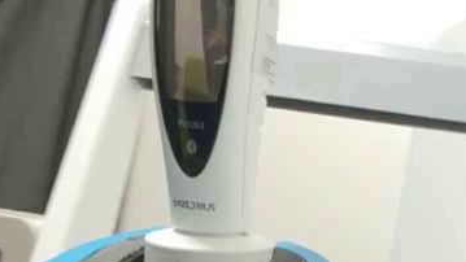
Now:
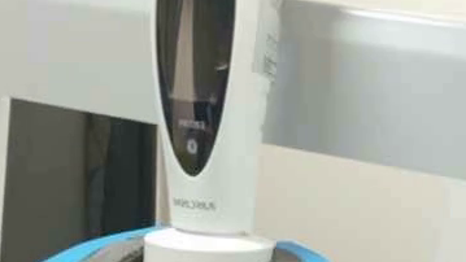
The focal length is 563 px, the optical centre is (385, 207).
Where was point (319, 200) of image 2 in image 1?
out of view
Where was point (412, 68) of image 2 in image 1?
[403, 65]
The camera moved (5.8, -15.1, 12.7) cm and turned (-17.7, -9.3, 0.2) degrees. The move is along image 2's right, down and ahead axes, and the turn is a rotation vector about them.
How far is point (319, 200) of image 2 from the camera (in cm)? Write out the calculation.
Match in image 1: out of view, so can't triangulate
Depth by eye ≈ 101.6 cm
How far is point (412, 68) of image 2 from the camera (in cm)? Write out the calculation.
Match in image 1: (403, 65)
Lens distortion: small
With the camera's turn undone = (403, 65) rotated by (17.7, 9.3, -0.2) degrees = (505, -149)
Disparity in y = -149 − 68 = -217 px
Pixels from centre = -149 − 207 = -356 px
Depth = (focal length × move down − pixels from centre × move ahead) / disparity = (563 × (-15.1) − (-356) × 12.7) / (-217) = (-8501.3 − (-4521.2)) / (-217) = -3980.1 / (-217) = 18.3 cm
